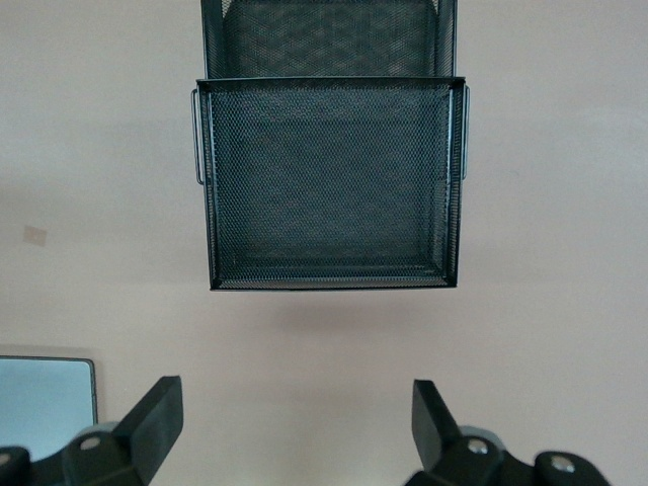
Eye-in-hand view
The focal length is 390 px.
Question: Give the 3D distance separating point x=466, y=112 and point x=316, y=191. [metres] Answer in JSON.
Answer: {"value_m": 0.208}

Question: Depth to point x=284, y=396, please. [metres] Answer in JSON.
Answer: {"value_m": 0.571}

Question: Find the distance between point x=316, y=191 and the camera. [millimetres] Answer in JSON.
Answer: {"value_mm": 510}

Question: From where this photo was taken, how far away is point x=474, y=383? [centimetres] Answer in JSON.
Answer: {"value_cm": 57.0}

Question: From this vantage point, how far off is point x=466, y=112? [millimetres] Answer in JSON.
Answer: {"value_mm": 375}

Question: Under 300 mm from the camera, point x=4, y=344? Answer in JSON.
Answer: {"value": false}

